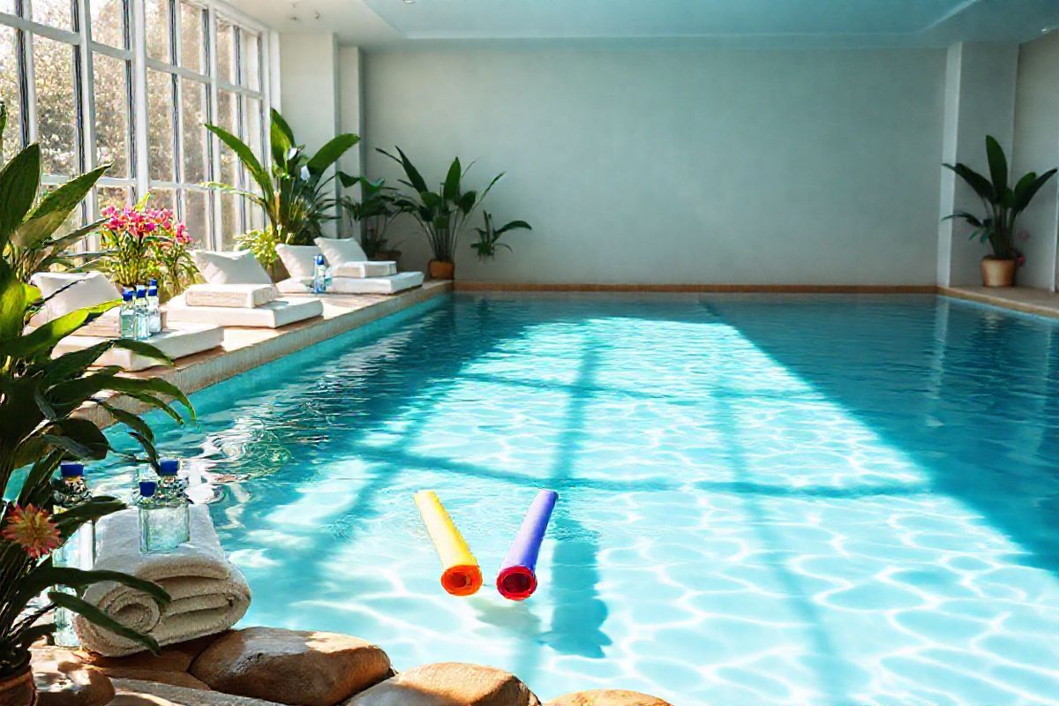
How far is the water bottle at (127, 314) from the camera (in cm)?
690.6
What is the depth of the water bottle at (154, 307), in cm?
709.8
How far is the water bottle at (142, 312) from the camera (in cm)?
696.9
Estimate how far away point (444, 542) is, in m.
3.531
